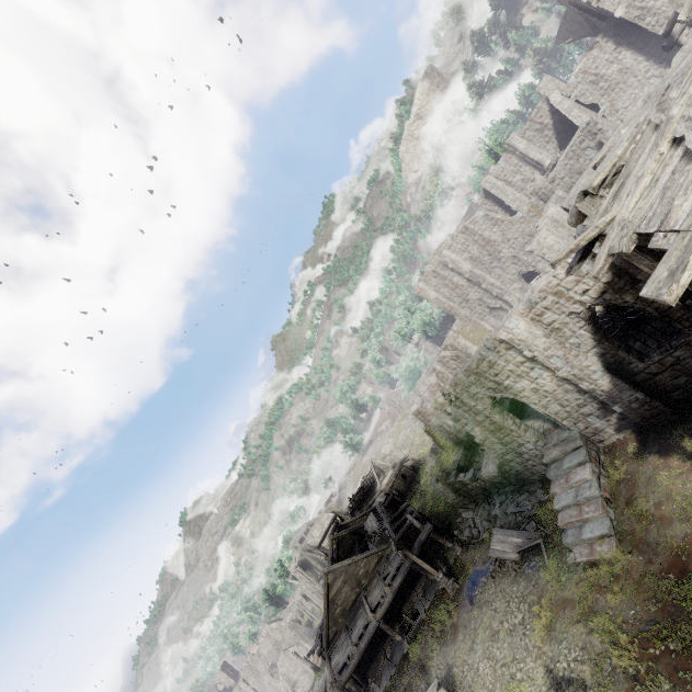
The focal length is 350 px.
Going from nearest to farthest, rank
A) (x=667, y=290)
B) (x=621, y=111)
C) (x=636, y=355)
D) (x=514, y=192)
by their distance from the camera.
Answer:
(x=667, y=290), (x=636, y=355), (x=621, y=111), (x=514, y=192)

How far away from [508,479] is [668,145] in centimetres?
2009

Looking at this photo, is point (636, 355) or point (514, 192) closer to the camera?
point (636, 355)

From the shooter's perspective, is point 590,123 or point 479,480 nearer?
point 479,480

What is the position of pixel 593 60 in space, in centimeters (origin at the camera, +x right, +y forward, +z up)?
(1929, 2703, 2209)

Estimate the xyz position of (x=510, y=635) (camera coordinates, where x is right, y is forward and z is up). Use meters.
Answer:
(7.42, 15.63, -12.95)

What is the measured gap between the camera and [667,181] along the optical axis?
449 centimetres

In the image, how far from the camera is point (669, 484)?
13112mm

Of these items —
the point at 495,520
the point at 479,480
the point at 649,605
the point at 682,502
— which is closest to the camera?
the point at 649,605

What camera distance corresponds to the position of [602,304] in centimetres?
1329

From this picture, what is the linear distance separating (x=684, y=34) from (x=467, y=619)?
130 feet

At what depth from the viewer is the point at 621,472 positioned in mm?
15129

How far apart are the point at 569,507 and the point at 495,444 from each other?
4827 mm

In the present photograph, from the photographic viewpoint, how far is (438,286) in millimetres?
38828

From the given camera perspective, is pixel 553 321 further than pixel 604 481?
No

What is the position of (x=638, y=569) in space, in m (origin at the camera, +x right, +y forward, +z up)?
(10.63, 12.58, -8.08)

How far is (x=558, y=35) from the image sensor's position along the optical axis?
38557 millimetres

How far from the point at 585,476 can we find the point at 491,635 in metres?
8.84

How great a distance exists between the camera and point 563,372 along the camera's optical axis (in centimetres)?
1529

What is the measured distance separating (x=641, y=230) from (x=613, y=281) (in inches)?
392

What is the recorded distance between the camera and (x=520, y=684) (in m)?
13.6

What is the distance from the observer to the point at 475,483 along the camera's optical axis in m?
23.4

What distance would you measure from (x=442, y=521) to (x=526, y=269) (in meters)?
23.8
